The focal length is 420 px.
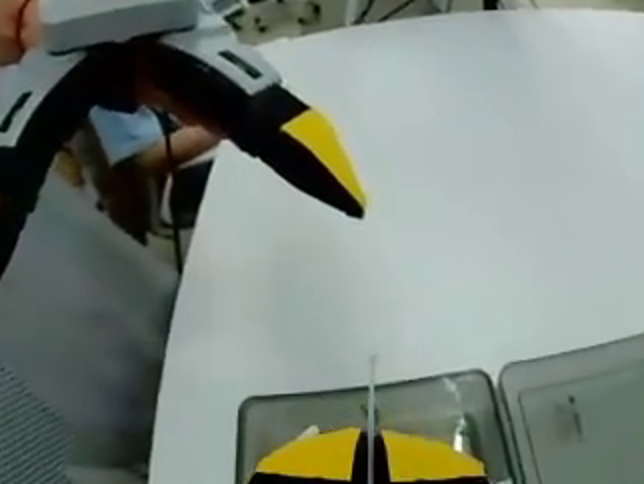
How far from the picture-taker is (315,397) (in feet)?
0.597

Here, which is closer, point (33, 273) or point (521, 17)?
point (33, 273)

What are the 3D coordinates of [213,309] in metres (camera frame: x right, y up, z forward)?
(-0.077, -0.047, 0.289)

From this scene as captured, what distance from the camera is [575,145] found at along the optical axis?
0.323m

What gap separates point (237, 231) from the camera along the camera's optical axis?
34.0 centimetres

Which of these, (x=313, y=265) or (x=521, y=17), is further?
(x=521, y=17)

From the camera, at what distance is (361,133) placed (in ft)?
1.309

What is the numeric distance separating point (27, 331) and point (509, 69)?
0.534m

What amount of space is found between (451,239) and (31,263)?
0.282 metres

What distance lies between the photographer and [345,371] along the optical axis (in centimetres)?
23.4

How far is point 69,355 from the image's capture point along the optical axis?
228 mm

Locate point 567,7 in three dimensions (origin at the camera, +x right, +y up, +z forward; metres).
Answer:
(1.890, 1.898, 2.570)

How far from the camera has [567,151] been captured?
1.051 feet

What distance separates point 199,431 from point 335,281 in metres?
0.132

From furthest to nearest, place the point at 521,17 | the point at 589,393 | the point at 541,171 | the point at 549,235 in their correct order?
the point at 521,17
the point at 541,171
the point at 549,235
the point at 589,393

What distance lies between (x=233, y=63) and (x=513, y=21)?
0.576 m

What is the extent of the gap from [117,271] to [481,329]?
0.809 feet

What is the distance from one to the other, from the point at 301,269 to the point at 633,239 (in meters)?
0.241

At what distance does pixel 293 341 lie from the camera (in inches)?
10.10

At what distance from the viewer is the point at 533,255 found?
0.844 feet

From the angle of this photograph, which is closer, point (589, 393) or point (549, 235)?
point (589, 393)

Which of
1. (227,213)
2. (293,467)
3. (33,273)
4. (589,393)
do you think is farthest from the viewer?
(227,213)

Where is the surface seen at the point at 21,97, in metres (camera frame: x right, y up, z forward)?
(-0.131, 0.061, 0.140)
